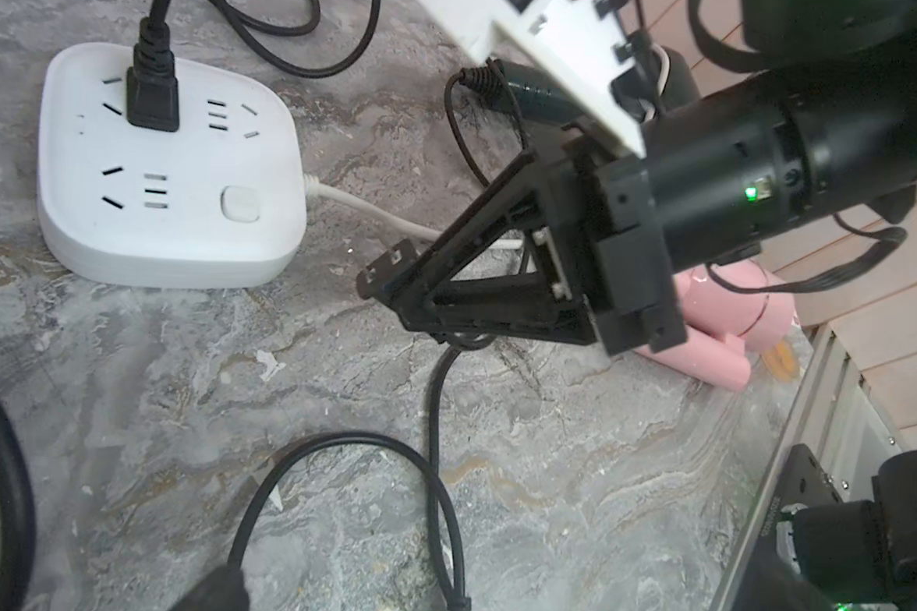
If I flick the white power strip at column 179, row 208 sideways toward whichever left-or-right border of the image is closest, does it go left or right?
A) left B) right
A) left
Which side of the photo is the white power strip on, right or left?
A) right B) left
B) left
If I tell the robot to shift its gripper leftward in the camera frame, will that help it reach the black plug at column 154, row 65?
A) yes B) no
A) yes
